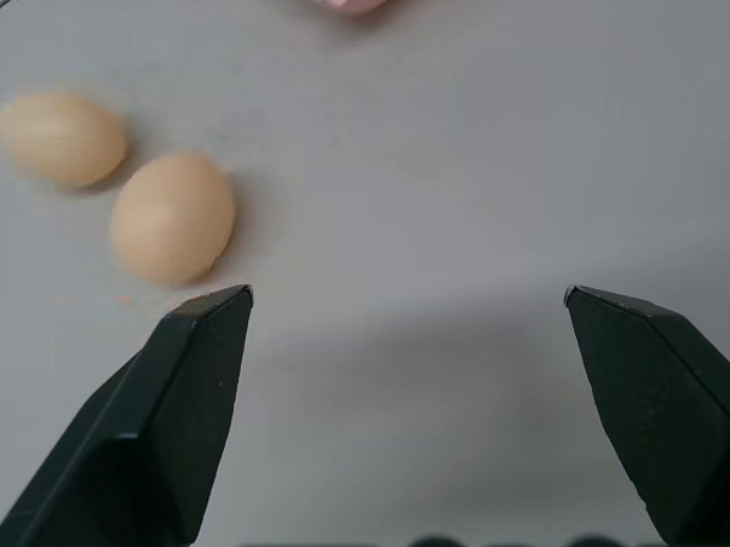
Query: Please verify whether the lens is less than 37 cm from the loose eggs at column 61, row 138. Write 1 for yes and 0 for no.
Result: 1
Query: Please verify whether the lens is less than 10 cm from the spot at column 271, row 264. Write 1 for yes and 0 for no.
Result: 0
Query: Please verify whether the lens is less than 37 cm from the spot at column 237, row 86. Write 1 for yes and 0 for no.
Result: 1
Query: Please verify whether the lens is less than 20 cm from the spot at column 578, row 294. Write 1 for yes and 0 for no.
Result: 1
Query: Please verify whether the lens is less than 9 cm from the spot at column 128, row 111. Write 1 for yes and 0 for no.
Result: 0
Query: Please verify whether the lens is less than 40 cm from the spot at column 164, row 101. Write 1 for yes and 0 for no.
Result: 1
